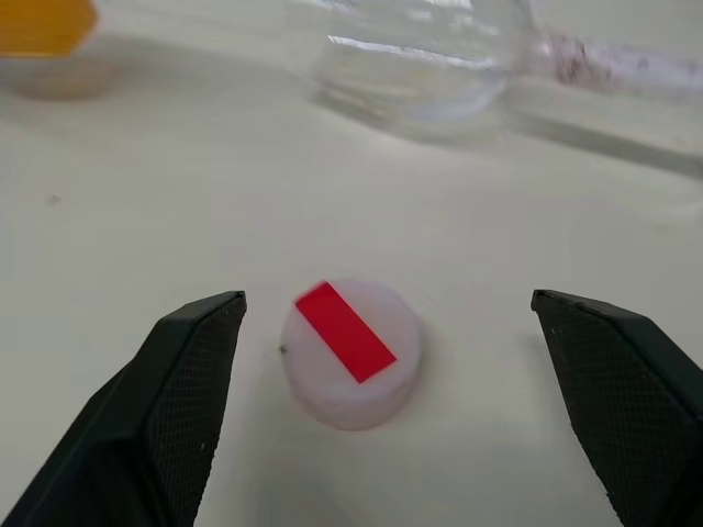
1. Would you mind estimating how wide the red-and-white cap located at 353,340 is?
3.4cm
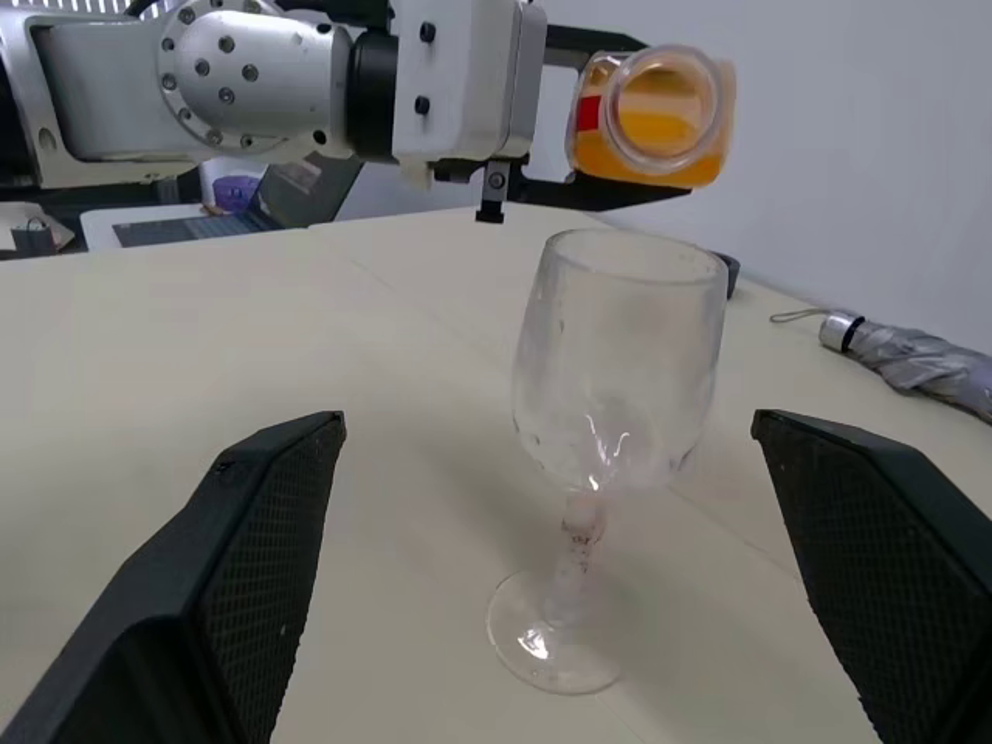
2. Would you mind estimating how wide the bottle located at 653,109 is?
5.8cm
